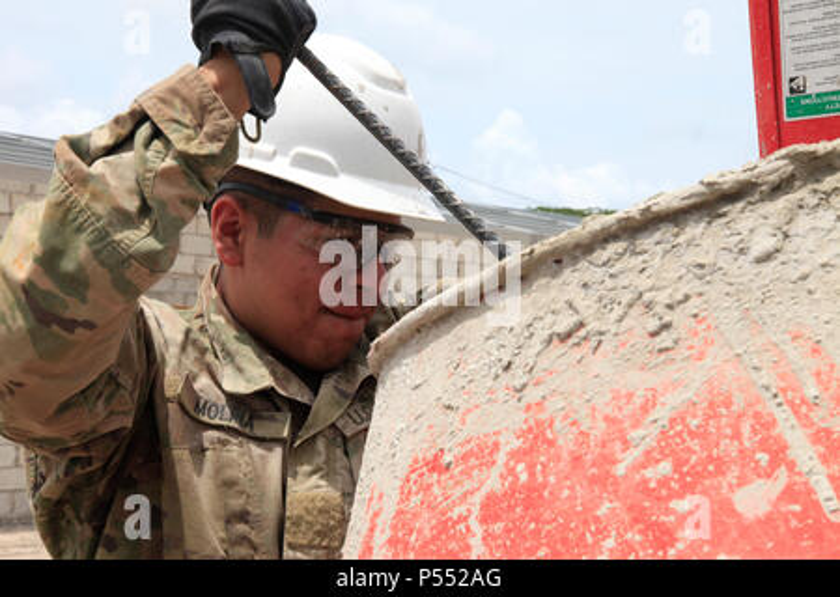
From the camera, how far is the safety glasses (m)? 1.21 m
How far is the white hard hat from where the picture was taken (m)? 1.28 m
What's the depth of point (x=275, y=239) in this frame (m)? 1.20 m
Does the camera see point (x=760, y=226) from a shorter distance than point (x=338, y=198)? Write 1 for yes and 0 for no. 1
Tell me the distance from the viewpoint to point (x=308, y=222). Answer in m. 1.21 m
